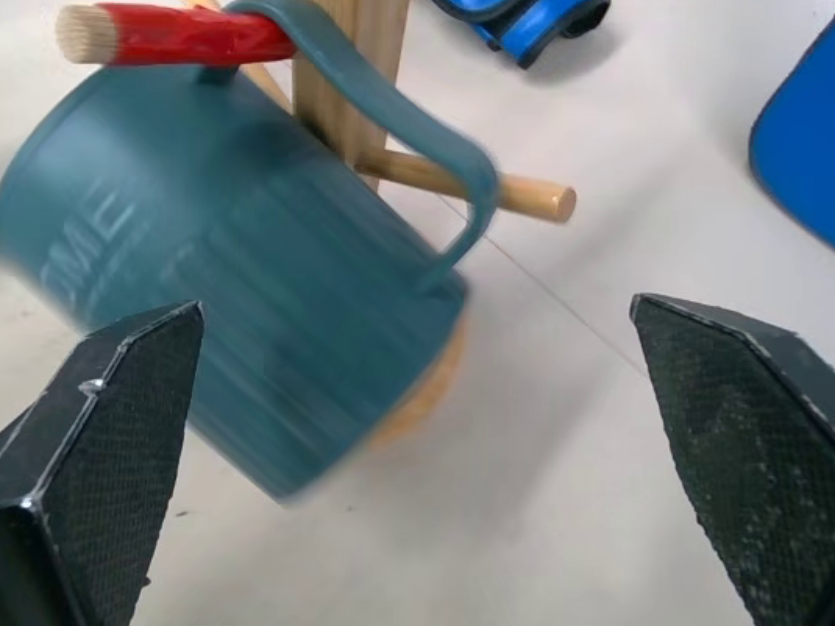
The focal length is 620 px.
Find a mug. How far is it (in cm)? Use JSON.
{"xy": [167, 184], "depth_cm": 13.4}
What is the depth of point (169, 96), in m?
0.140
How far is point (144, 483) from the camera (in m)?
0.077
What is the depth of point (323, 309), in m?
0.139
